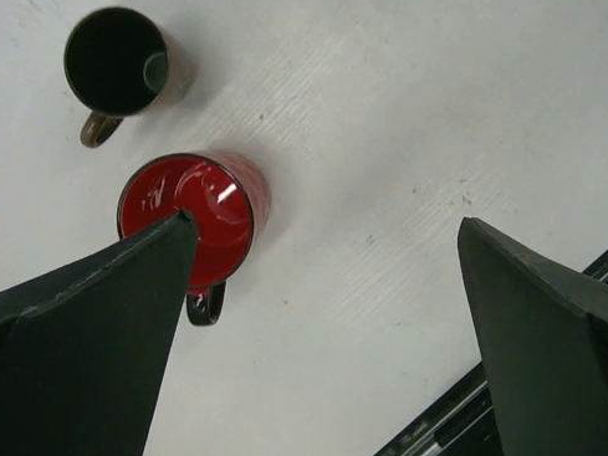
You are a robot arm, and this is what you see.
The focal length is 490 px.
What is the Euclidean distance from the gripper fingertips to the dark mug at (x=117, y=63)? 254 millimeters
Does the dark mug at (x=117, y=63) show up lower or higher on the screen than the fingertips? higher
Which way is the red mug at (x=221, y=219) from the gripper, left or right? left
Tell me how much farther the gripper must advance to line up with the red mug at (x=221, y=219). 135 millimeters
